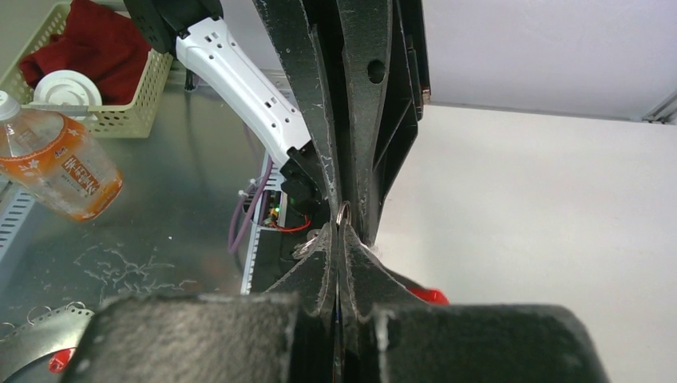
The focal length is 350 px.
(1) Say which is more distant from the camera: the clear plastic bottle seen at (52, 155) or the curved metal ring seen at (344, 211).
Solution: Probably the clear plastic bottle.
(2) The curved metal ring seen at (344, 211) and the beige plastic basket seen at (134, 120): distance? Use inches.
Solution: The distance is about 21.1 inches.
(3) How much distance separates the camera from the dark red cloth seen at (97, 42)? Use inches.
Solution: The dark red cloth seen at (97, 42) sits about 24.7 inches away.
